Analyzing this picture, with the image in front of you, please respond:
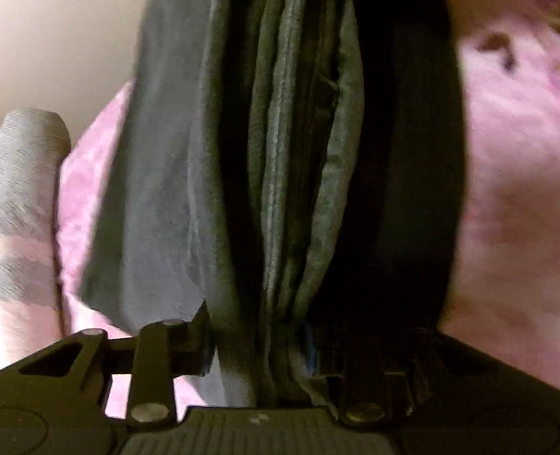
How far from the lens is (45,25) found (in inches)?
39.59

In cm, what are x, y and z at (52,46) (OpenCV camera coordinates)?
(-88.6, -71.7, 110.2)

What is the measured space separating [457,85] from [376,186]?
0.07 meters

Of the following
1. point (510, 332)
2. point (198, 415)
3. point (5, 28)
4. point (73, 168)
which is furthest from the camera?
point (5, 28)

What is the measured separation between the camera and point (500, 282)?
0.14m

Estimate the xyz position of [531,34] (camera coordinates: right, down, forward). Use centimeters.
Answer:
(14.0, -10.4, 14.4)

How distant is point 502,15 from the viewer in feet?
0.51

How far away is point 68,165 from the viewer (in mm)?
540

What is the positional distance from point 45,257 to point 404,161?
51.6cm

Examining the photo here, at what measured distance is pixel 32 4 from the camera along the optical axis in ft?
2.97

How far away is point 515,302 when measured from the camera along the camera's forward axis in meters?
0.14

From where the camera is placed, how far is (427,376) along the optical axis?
72 mm

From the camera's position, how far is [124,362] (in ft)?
0.30

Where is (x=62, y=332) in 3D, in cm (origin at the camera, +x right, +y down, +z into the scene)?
(-30.1, 14.8, 43.0)

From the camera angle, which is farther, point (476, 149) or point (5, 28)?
point (5, 28)

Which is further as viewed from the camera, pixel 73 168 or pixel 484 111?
pixel 73 168

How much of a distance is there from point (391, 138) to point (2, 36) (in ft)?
5.15

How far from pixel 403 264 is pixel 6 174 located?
0.63 metres

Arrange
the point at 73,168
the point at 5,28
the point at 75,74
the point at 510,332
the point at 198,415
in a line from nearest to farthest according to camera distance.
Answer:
1. the point at 198,415
2. the point at 510,332
3. the point at 73,168
4. the point at 5,28
5. the point at 75,74

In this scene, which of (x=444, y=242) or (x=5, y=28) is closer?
(x=444, y=242)

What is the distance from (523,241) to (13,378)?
188mm

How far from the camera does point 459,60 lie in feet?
0.56
